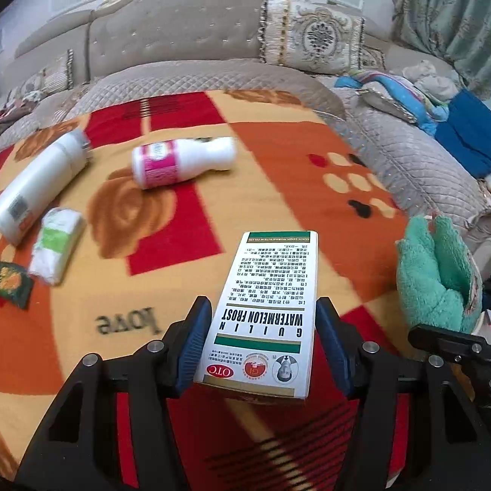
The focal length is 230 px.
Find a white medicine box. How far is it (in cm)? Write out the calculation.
Location: (266, 314)
Edges: (215, 308), (315, 318)
Span in the image = √((315 − 215)² + (318 − 308)²) = 100 px
Real span ≈ 4.7 cm
Depth = focal length × real span / span in the image = 230 × 4.7 / 100 = 10.8 cm
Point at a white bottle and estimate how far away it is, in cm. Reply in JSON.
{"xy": [183, 161], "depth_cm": 21.6}
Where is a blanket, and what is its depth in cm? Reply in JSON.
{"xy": [274, 166], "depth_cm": 28.1}
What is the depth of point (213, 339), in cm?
9.6
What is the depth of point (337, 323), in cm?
8.8
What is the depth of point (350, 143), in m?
1.054
